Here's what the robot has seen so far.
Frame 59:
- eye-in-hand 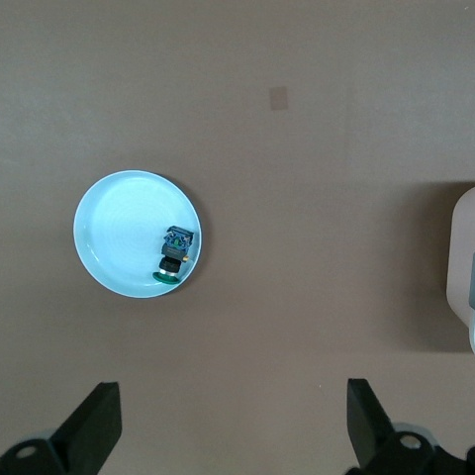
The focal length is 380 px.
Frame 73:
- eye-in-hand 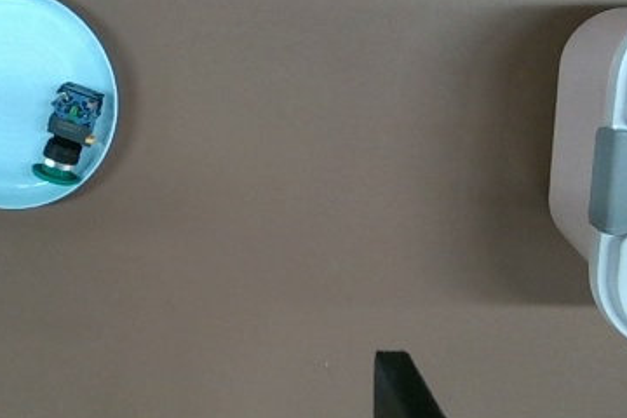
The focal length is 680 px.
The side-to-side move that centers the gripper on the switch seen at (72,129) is 10.8 cm to the left.
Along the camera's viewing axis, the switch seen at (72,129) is 53.2 cm out.
